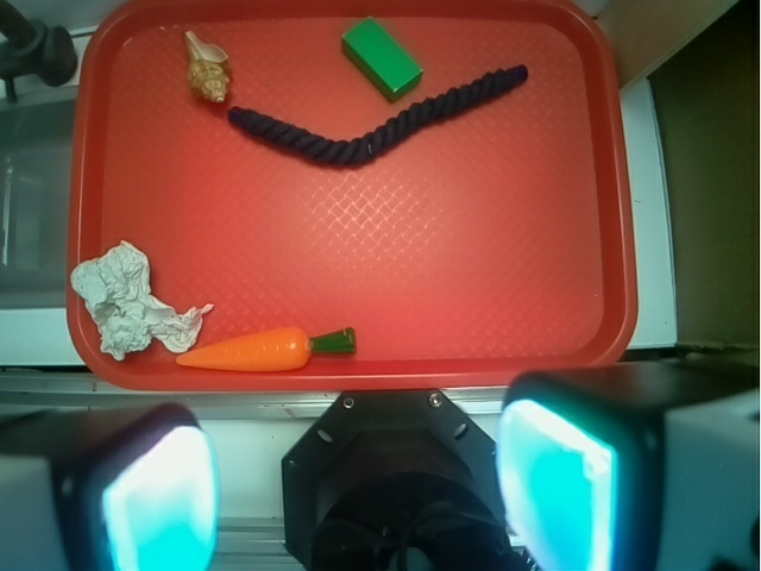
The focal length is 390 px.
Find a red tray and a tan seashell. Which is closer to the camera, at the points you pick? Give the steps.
Red tray: at (500, 273), depth: about 28.6 cm
Tan seashell: at (208, 68), depth: about 25.8 cm
Depths: 25.8 < 28.6
Answer: tan seashell
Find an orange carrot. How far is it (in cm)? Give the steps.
Position in the image: (256, 350)
Edge pixels: (177, 357), (356, 344)
Size in pixels = sqrt((356 - 177)^2 + (357 - 344)^2) = 179 px
Real size: about 12.4 cm
Depth = focal length * real size / size in pixels = 390 * 12.4 / 179 = 27.0 cm
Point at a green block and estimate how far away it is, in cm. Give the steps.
Position in the image: (383, 56)
Edge pixels: (353, 28), (411, 90)
Size in pixels = sqrt((411 - 353)^2 + (90 - 28)^2) = 85 px
Real size: about 6.3 cm
Depth = focal length * real size / size in pixels = 390 * 6.3 / 85 = 28.9 cm
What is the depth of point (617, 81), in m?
0.28
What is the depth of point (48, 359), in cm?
27.4
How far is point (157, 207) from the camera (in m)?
0.28
